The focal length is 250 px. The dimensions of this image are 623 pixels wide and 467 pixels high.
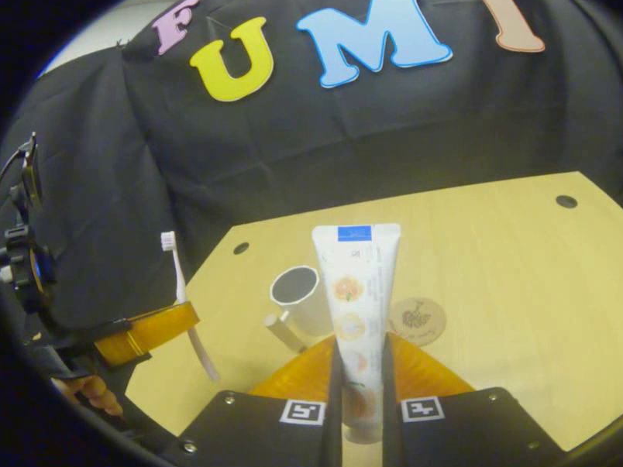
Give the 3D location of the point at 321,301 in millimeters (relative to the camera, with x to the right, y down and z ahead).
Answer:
(12, 104, 323)

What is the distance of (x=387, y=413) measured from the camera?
66 mm

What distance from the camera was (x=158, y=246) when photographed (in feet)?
2.929

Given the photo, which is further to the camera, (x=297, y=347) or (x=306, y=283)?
(x=306, y=283)

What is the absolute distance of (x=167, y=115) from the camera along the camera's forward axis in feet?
2.500

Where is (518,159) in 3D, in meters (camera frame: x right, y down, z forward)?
(0.542, -0.233, 0.467)

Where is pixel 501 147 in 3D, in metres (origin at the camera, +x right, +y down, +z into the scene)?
(0.482, -0.261, 0.472)

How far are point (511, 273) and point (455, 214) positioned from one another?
0.226m

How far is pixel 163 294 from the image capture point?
2.857 feet

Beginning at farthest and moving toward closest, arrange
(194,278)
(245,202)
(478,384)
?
(245,202) → (194,278) → (478,384)

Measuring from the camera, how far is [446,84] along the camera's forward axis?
43.4cm

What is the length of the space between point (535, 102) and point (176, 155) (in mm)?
1220

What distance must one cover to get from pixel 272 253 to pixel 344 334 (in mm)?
531

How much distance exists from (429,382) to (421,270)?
1.124ft

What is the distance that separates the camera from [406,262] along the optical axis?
0.425 meters

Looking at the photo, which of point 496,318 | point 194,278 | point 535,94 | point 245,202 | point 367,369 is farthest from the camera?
point 245,202

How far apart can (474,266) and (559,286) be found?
0.514 ft

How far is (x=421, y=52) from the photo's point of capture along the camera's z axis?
15.80 inches

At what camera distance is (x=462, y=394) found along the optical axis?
0.192ft

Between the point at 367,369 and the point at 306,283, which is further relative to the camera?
the point at 306,283

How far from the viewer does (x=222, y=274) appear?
2.083 feet

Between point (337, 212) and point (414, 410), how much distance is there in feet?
2.154

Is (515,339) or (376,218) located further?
(376,218)
